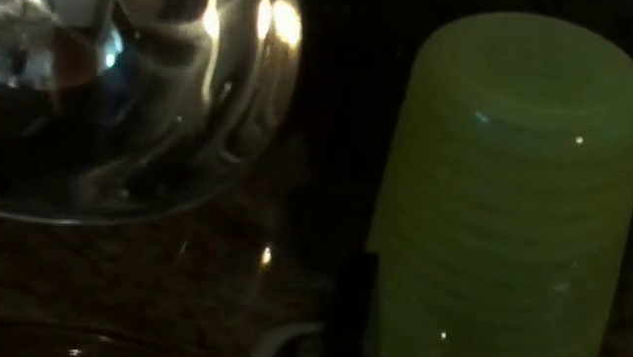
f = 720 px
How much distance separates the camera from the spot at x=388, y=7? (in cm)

Roughly 19.5 cm

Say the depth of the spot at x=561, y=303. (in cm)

Roughly 16.4 cm

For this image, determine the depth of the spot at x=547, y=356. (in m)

Roughly 0.170 m

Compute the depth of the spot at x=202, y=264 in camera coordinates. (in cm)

Roughly 28.9 cm

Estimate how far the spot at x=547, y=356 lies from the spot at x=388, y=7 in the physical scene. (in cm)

Roughly 10.0 cm

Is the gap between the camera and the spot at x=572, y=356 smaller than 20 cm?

Yes

